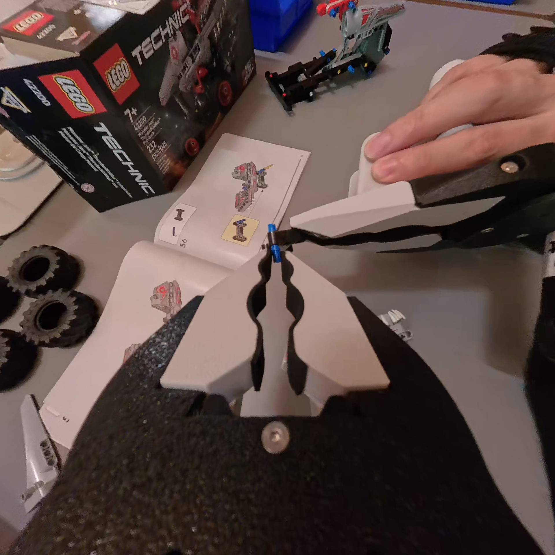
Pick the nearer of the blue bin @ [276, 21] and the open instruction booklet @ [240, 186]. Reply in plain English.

The closer one is the open instruction booklet.

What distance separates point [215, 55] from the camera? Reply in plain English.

Somewhere near 28.3cm.

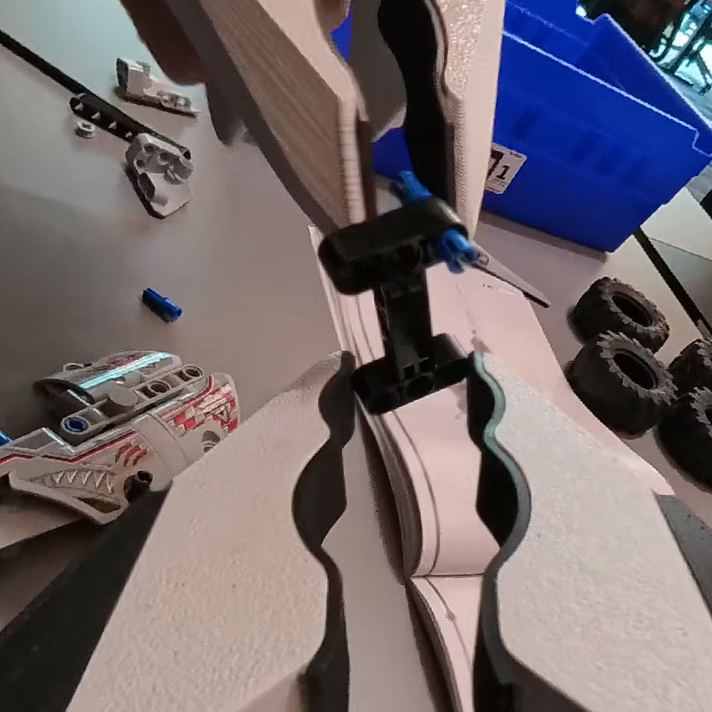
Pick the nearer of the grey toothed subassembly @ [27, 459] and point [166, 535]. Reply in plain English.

The closer one is point [166, 535].

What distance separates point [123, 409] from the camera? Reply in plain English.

Somewhere near 19.9cm.

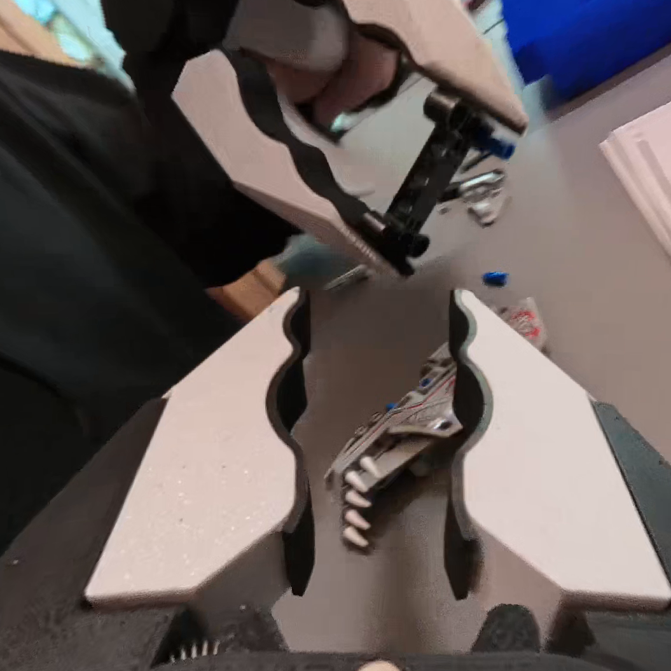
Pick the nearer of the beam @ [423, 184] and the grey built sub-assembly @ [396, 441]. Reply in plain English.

The closer one is the beam.

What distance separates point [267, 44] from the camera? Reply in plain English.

Somewhere near 18.4cm.

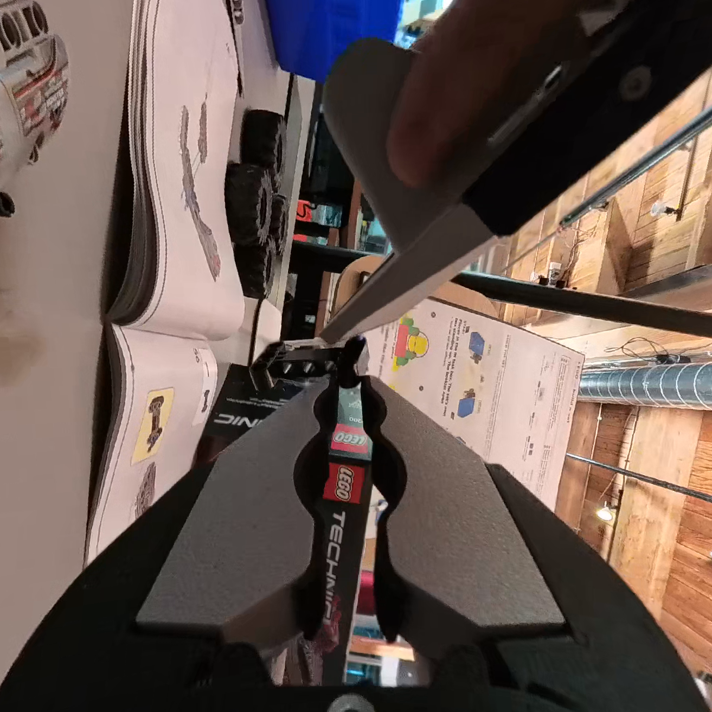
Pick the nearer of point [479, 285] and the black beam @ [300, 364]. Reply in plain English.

The closer one is the black beam @ [300, 364].

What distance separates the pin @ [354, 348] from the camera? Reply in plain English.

Somewhere near 15.0cm.

